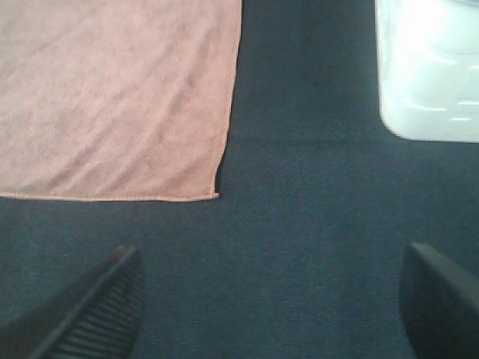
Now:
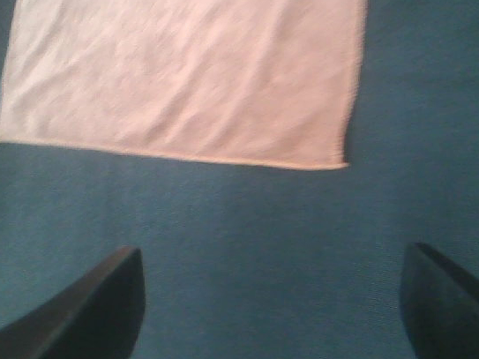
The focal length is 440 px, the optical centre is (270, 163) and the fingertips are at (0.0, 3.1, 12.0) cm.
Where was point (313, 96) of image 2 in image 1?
[195, 150]
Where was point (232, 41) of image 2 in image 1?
[135, 113]
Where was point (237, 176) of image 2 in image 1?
[130, 211]
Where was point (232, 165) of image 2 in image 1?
[127, 201]
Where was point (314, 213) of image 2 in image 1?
[191, 235]
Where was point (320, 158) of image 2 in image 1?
[199, 191]
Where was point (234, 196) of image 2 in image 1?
[125, 227]
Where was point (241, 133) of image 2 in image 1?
[136, 177]
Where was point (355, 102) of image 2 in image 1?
[223, 155]
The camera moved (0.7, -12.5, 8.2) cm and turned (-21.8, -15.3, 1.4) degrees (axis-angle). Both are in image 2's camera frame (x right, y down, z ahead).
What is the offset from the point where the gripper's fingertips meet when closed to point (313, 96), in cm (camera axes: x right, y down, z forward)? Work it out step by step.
Same point in image 1: (195, 150)
Lens distortion: small
With the camera's turn undone = (195, 150) rotated by (21.8, 15.3, -1.4) degrees = (311, -28)
Disparity in y = -28 - 96 = -124 px
Pixels from centre = -28 - 163 = -191 px
Depth = (focal length * move down - pixels from centre * move ahead) / disparity = (440 * (-12.5) - (-191) * 8.2) / (-124) = (-5500 - (-1566.2)) / (-124) = -3933.8 / (-124) = 31.7 cm
Right of the camera = (x - centre x) * depth / focal length = (313 - 270) * 31.7 / 440 = 3.1 cm
Down from the camera = (y - centre y) * depth / focal length = (96 - 163) * 31.7 / 440 = -4.8 cm
From the fingertips = (right, down, depth) - fingertips = (3.1, -4.8, 31.7) - (0.0, 3.1, 12.0) = (3.1, -7.9, 19.7) cm
Between the fingers? no
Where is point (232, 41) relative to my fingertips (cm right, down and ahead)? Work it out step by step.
Same point in image 1: (135, 113)
Lens distortion: small
With the camera's turn undone = (135, 113) rotated by (21.8, 15.3, -1.4) degrees = (246, -65)
Disparity in y = -65 - 41 = -106 px
Pixels from centre = -65 - 163 = -228 px
Depth = (focal length * move down - pixels from centre * move ahead) / disparity = (440 * (-12.5) - (-228) * 8.2) / (-106) = (-5500 - (-1869.6)) / (-106) = -3630.4 / (-106) = 34.2 cm
Right of the camera = (x - centre x) * depth / focal length = (232 - 270) * 34.2 / 440 = -3.0 cm
Down from the camera = (y - centre y) * depth / focal length = (41 - 163) * 34.2 / 440 = -9.5 cm
From the fingertips = (right, down, depth) - fingertips = (-3.0, -9.5, 34.2) - (0.0, 3.1, 12.0) = (-3.0, -12.6, 22.2) cm
Between the fingers? no
